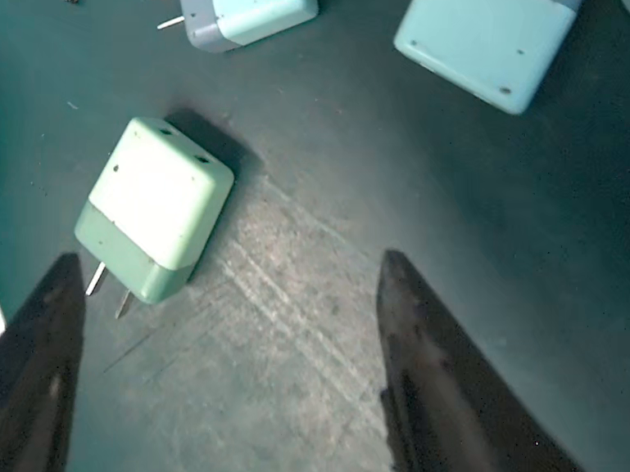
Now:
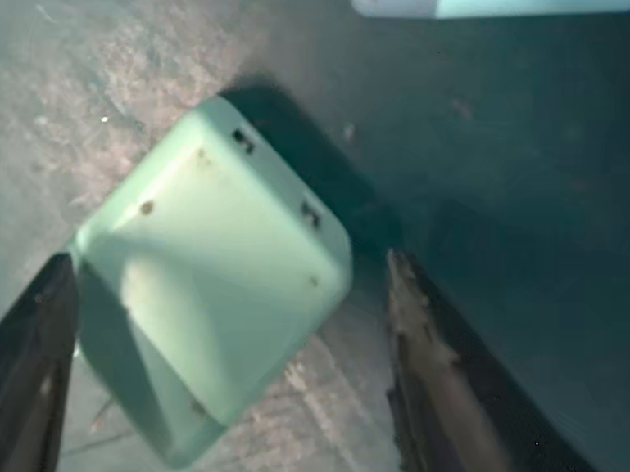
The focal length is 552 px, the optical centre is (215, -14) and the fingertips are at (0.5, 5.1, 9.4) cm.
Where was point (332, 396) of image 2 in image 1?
[248, 274]
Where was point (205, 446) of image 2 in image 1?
[171, 289]
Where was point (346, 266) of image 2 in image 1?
[228, 181]
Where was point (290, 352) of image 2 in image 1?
[210, 237]
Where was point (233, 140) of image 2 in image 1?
[157, 130]
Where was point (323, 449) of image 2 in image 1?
[249, 310]
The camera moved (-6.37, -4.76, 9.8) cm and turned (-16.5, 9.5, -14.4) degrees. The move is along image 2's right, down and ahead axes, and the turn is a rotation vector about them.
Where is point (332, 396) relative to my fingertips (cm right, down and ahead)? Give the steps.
Match in image 1: (248, 274)
Lens distortion: small
Corrected for the turn = (248, 274) rotated by (16.5, -9.5, 14.4) degrees = (110, 86)
Parallax in y = 86 - 396 = -310 px
Pixels from centre = 86 - (-14) = 100 px
Depth = (focal length * move down - pixels from centre * move ahead) / parallax = (552 * (-4.76) - 100 * 9.8) / (-310) = (-2627.52 - 980) / (-310) = -3607.52 / (-310) = 11.6 cm
Right of the camera ~ 2.5 cm
Down from the camera ~ 8.1 cm
Offset = (right, down, depth) - fingertips = (2.5, 8.1, 11.6) - (0.5, 5.1, 9.4) = (2.0, 3.0, 2.2) cm
If I closed now, would that point be between the fingertips? no
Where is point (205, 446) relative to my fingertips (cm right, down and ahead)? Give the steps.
Match in image 1: (171, 289)
Lens distortion: small
Corrected for the turn = (171, 289) rotated by (16.5, -9.5, 14.4) degrees = (36, 85)
Parallax in y = 85 - 446 = -361 px
Pixels from centre = 85 - (-14) = 99 px
Depth = (focal length * move down - pixels from centre * move ahead) / parallax = (552 * (-4.76) - 99 * 9.8) / (-361) = (-2627.52 - 970.2) / (-361) = -3597.72 / (-361) = 10.0 cm
Right of the camera ~ -0.2 cm
Down from the camera ~ 7.8 cm
Offset = (right, down, depth) - fingertips = (-0.2, 7.8, 10.0) - (0.5, 5.1, 9.4) = (-0.7, 2.7, 0.6) cm
If I closed now, would that point be between the fingertips? no
